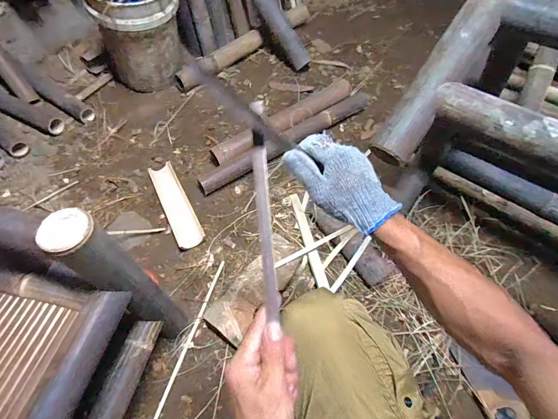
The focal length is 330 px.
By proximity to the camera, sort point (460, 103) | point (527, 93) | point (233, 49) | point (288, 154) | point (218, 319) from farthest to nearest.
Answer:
point (233, 49), point (527, 93), point (218, 319), point (460, 103), point (288, 154)

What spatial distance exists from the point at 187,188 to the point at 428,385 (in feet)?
2.795

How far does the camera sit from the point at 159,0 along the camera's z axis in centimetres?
104.1

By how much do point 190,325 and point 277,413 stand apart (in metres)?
0.572

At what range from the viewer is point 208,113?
1225 mm

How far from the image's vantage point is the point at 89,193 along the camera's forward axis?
41.56 inches

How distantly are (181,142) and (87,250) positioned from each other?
30.90 inches

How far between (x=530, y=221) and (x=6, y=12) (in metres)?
1.986

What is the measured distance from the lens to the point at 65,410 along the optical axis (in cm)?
46.3

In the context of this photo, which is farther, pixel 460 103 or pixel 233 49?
pixel 233 49

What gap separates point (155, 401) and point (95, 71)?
4.141 feet

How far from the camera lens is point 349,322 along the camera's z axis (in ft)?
1.367

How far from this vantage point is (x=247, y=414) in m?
0.285

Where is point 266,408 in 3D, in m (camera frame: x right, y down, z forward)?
(-0.011, 0.172, 0.286)

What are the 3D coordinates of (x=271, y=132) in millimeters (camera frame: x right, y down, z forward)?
(-30, -284, 1228)

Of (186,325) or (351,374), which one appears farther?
(186,325)

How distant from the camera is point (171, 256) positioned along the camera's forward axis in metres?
0.925

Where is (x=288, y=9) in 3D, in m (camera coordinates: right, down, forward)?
(0.040, -0.939, 1.554)

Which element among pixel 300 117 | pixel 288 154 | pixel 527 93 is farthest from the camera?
pixel 300 117

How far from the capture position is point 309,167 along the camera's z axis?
1.230ft

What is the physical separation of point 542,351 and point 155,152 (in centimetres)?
114.0

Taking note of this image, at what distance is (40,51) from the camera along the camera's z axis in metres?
1.382

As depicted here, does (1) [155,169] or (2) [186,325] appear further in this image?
(1) [155,169]
